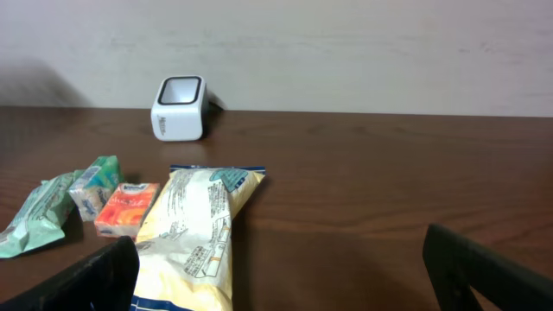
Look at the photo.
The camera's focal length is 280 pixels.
Of two statements, 'the chip bag at pixel (183, 238) is left of the centre' and 'the chip bag at pixel (183, 238) is right of the centre', which is false, the first or the second?

the second

Panning which way, left or right, would be sensible if you want the teal packet at pixel (92, 188) centred in the shot?

left

If the orange packet at pixel (117, 220) and the green packet at pixel (33, 230) are sorted by x with reverse=False, which ends up last, the green packet at pixel (33, 230) or the orange packet at pixel (117, 220)?

the orange packet

Would a rightward swipe starting at the green packet at pixel (33, 230), as seen by the camera, head toward the orange packet at pixel (117, 220)?

yes

